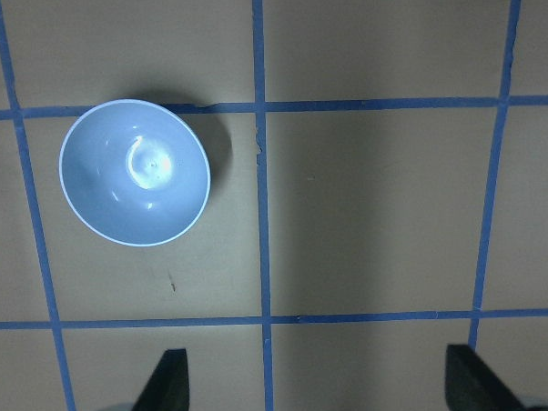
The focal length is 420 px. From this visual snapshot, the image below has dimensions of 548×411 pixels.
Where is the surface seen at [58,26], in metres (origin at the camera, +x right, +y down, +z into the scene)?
(-0.202, -0.168, 0.399)

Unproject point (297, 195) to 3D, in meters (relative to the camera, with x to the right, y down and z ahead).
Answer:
(0.024, -0.011, 0.444)

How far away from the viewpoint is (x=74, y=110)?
0.423 meters

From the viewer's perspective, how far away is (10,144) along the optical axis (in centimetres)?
43.2

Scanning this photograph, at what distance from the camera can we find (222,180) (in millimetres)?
443

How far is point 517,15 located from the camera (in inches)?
15.46

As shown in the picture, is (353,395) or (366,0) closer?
(366,0)

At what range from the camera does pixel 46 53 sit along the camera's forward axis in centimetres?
40.6

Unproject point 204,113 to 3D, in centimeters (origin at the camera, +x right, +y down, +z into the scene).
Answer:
(-6.9, -9.2, 42.3)

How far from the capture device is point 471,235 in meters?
0.456

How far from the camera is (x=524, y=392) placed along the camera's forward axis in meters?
0.514

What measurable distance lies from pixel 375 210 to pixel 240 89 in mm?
187

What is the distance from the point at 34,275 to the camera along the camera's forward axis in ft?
1.549

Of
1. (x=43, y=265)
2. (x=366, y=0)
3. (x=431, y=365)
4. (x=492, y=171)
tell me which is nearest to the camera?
(x=366, y=0)

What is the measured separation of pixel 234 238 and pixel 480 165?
26.9 centimetres

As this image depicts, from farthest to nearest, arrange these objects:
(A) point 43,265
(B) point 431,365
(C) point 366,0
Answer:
(B) point 431,365
(A) point 43,265
(C) point 366,0

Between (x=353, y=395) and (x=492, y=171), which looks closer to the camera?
(x=492, y=171)

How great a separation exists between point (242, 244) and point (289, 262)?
0.184ft

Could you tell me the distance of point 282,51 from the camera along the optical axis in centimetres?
40.3

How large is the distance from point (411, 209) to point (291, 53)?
0.667ft

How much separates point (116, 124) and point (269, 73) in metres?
0.153

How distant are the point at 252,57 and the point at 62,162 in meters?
0.199

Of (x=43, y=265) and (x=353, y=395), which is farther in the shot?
(x=353, y=395)
